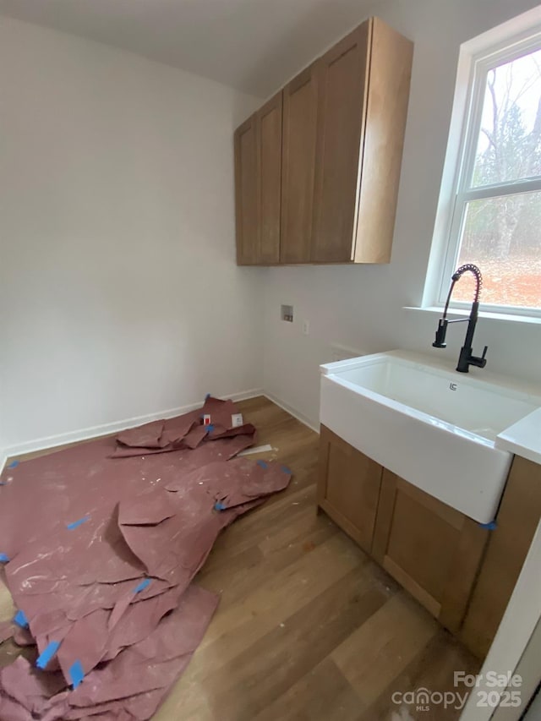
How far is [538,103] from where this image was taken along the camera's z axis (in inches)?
51.1

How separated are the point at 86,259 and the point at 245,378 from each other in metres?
1.69

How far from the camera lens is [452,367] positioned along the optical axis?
1.49 m

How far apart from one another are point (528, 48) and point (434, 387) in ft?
4.90

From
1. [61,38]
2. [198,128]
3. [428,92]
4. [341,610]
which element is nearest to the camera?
[341,610]

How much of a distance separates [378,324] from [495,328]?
2.17 ft

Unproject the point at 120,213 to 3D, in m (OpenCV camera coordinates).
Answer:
(-1.09, -1.07, 2.26)

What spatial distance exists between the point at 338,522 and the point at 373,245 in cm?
149

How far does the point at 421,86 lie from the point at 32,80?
222 centimetres

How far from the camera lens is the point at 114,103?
6.84 ft

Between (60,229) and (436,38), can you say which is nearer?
(436,38)

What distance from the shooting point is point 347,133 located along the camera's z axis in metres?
1.54

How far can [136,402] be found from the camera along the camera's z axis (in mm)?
2648

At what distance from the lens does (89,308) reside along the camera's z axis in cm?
230

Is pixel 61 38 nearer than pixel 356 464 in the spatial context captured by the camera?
No

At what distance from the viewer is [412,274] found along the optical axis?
5.65 feet

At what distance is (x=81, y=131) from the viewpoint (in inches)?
80.2

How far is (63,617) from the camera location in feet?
4.00

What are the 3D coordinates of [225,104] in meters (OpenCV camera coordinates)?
(-0.36, -2.01, 2.45)

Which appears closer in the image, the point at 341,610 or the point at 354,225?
the point at 341,610

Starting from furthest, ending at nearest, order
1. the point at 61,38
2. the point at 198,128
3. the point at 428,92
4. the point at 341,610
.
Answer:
the point at 198,128 > the point at 61,38 > the point at 428,92 > the point at 341,610

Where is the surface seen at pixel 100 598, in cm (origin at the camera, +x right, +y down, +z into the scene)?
(-71, 99, 130)

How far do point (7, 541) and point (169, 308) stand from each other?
5.81 feet
